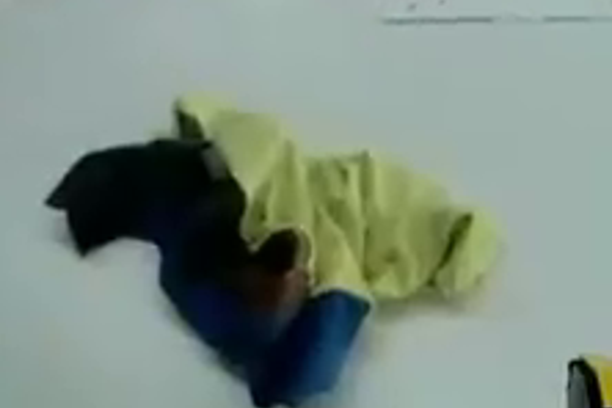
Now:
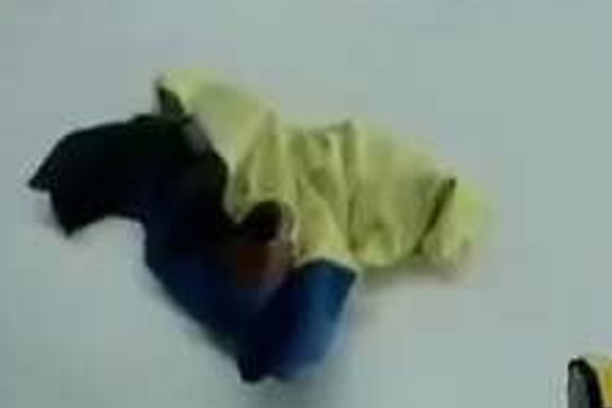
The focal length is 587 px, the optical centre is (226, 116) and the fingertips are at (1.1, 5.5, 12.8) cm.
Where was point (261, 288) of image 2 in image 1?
[277, 316]
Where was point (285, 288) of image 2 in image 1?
[300, 317]
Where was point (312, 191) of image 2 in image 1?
[329, 221]
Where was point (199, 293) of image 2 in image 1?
[212, 318]
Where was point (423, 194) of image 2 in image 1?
[437, 228]
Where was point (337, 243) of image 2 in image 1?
[352, 274]
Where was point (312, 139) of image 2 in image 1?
[331, 169]
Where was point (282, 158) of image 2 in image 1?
[300, 187]
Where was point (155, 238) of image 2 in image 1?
[170, 261]
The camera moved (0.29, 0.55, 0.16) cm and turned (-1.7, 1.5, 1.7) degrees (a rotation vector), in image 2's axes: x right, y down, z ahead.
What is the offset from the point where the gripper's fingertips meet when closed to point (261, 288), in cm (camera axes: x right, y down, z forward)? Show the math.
Match in image 1: (277, 316)
Lens distortion: small
Corrected for the turn = (277, 316) rotated by (1.7, -1.5, -1.7) degrees = (267, 295)
Shift in y = 295 - 288 = 7 px, too small to triangulate
Depth by eye ≈ 28.3 cm
Right of the camera ≈ 1.8 cm
Down from the camera ≈ 8.6 cm
Offset = (right, down, depth) - fingertips = (1.8, 8.6, 28.3) - (1.1, 5.5, 12.8) = (0.7, 3.1, 15.5) cm
Between the fingers? no
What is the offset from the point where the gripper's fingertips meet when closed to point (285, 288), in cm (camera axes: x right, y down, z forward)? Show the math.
Match in image 1: (300, 317)
Lens distortion: small
Corrected for the turn = (300, 317) rotated by (1.7, -1.5, -1.7) degrees = (289, 295)
Shift in y = 295 - 288 = 7 px, too small to triangulate
Depth by eye ≈ 28.8 cm
Right of the camera ≈ 3.0 cm
Down from the camera ≈ 8.7 cm
Offset = (right, down, depth) - fingertips = (3.0, 8.7, 28.8) - (1.1, 5.5, 12.8) = (1.9, 3.2, 16.0) cm
Between the fingers? no
